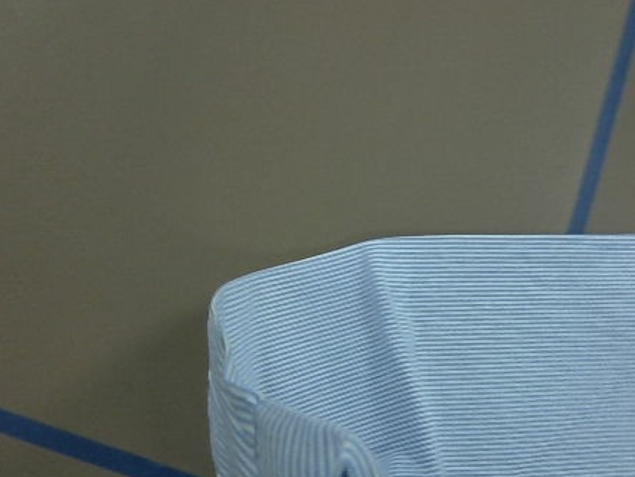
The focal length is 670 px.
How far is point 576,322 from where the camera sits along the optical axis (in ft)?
1.15

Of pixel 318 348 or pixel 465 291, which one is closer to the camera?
pixel 318 348

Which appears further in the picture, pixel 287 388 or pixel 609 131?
pixel 609 131

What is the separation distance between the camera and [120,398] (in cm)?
31.9

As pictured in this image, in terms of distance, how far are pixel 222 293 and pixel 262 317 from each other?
0.02m

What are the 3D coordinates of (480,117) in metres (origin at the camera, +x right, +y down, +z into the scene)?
(0.094, -0.070, 0.385)

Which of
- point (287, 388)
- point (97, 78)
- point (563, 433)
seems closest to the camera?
point (287, 388)

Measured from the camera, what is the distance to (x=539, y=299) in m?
0.35

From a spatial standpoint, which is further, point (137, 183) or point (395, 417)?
point (137, 183)

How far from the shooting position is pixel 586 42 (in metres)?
0.41

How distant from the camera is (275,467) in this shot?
196 mm

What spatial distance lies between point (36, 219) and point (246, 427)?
0.601 feet

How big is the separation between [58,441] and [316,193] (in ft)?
0.57

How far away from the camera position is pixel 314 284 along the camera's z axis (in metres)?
0.33

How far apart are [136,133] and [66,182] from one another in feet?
0.14

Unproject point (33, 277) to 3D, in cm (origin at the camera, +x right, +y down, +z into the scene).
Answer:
(-13.5, 1.9, 33.1)

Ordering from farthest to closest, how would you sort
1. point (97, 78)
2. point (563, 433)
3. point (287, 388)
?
point (97, 78) → point (563, 433) → point (287, 388)

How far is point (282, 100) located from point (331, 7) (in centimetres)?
6.5

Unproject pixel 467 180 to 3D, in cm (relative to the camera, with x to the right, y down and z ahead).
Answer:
(8.4, -3.2, 37.4)

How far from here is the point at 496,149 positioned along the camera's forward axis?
0.38 metres

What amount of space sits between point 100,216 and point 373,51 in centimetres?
17.6

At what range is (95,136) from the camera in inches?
13.98

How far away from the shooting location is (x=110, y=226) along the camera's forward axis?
1.124 feet
